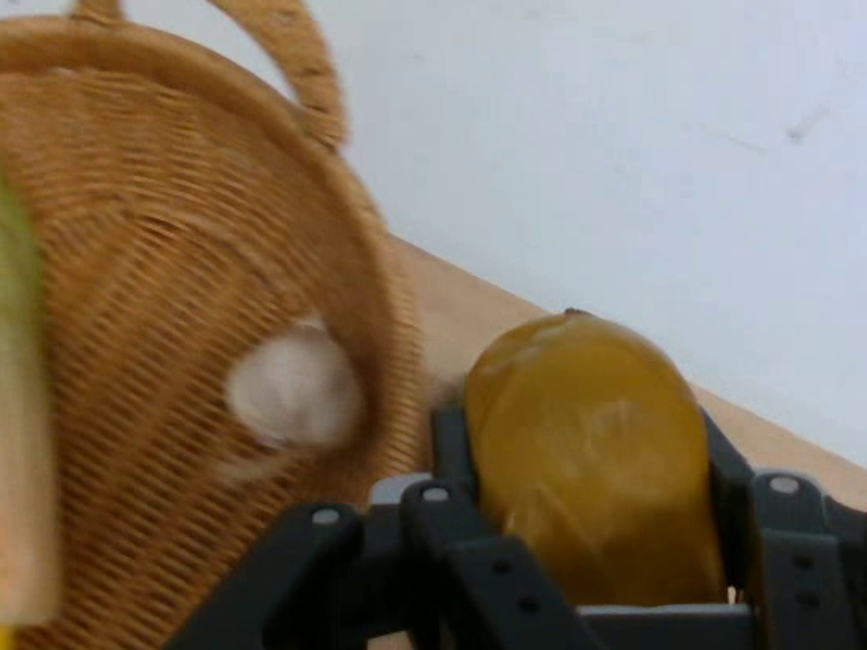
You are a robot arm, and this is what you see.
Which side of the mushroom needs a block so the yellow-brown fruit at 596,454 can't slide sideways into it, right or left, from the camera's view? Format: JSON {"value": "right"}
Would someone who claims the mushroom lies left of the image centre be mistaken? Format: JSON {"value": "no"}
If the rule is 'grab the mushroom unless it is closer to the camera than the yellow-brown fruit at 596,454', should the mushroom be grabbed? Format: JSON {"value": "yes"}
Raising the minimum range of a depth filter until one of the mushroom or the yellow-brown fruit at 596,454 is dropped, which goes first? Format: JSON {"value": "the yellow-brown fruit"}
